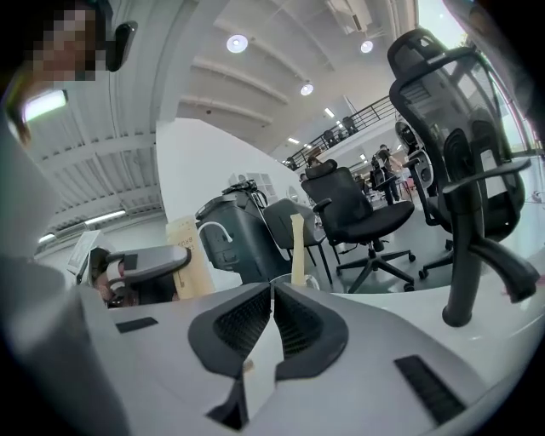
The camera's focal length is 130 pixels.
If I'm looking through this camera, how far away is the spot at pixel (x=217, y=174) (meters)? From where the picture was taken, the spot at pixel (x=217, y=174) is about 2.11m away.
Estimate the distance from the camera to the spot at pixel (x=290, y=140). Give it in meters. The depth of the spot at pixel (x=290, y=140) is 5.66m.
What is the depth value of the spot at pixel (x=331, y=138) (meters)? The distance between the lens and the spot at pixel (x=331, y=138) is 4.55m.
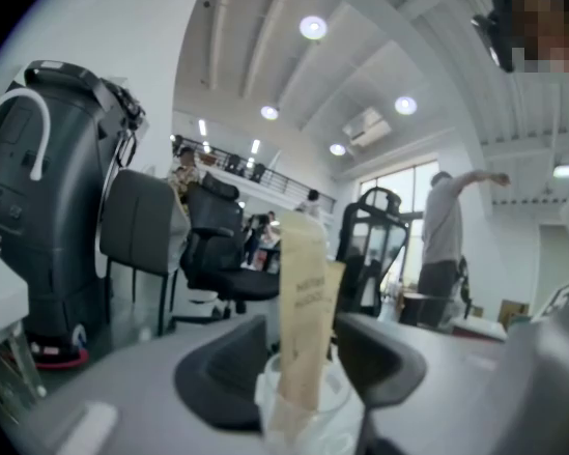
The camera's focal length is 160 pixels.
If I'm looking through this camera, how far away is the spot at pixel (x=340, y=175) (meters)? From where the picture was taken, the spot at pixel (x=340, y=175) is about 5.89m away.
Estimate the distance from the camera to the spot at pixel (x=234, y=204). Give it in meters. The depth of the spot at pixel (x=234, y=204) is 1.27m.
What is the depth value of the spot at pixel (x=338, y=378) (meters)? The distance between the lens and the spot at pixel (x=338, y=378) is 0.19m.
